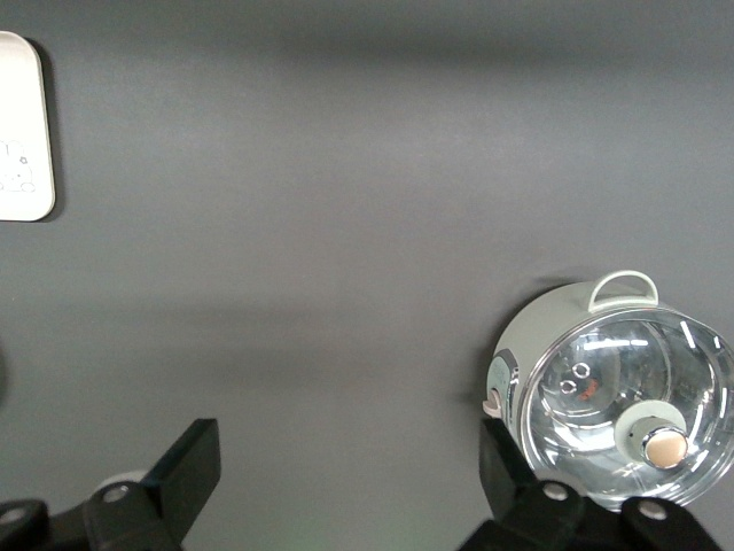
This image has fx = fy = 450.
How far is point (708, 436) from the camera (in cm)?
47.6
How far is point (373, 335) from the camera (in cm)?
58.4
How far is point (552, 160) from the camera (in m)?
0.536
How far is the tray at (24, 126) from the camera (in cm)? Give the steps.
True span ~ 21.4 cm
Opposite edges: (28, 40), (28, 220)
Span in the image = 220 - 40 = 180 px
Depth = focal length * true span / span in the image = 450 * 21.4 / 180 = 53.5 cm
